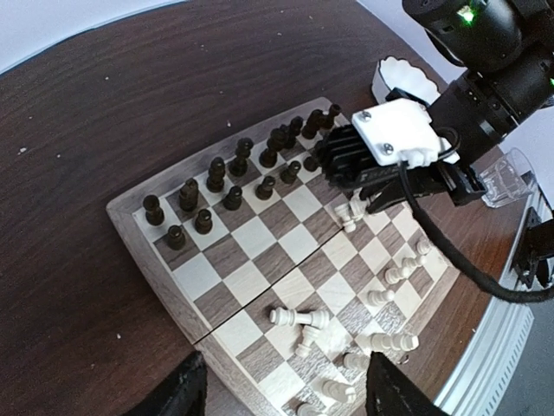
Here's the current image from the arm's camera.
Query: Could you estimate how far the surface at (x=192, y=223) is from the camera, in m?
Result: 0.245 metres
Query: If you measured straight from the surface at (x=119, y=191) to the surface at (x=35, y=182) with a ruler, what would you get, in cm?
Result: 10.4 centimetres
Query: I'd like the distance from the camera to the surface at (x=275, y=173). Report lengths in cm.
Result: 28.7 centimetres
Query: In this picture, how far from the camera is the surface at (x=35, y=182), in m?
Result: 0.229 metres
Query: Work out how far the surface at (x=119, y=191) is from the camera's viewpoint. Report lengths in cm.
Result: 25.7 centimetres
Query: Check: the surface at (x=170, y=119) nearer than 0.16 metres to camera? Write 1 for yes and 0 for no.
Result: 0
